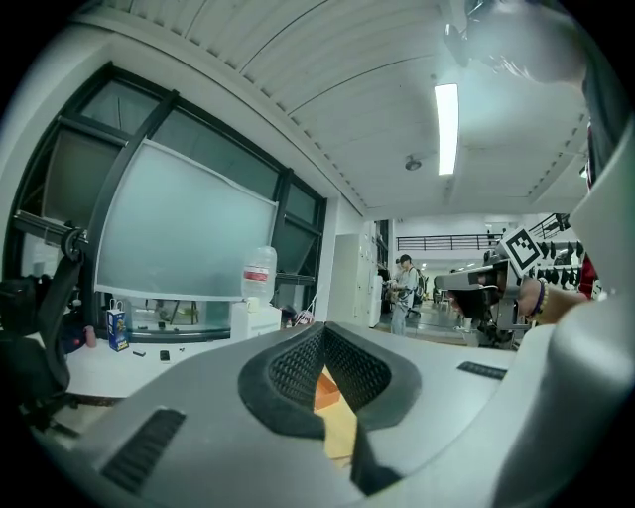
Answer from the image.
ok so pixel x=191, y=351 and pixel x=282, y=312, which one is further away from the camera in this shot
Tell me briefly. Given pixel x=191, y=351 and pixel x=282, y=312, the farther one from the lens is pixel x=282, y=312.
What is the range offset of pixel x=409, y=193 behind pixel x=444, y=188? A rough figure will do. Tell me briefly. Pixel x=409, y=193 is farther from the camera than pixel x=444, y=188 by 0.5 m.
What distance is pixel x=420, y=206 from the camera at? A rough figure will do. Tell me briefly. Measured from the camera, pixel x=420, y=206 is 2.7 m away.
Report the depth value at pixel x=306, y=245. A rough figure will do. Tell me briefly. Along the camera's viewing axis, pixel x=306, y=245 is 2.4 m out.
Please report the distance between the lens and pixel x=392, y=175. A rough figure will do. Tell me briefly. The z-distance from the camera to pixel x=392, y=175 is 2.1 m.
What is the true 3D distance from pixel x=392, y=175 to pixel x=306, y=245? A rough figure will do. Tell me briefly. A straight line from pixel x=392, y=175 to pixel x=306, y=245 would be 1.8 m long.
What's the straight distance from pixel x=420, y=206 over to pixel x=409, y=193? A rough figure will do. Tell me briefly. The Euclidean distance from pixel x=420, y=206 to pixel x=409, y=193 measures 0.4 m.
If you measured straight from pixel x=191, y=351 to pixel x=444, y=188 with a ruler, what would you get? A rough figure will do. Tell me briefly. The Euclidean distance from pixel x=191, y=351 to pixel x=444, y=188 measures 3.9 m.
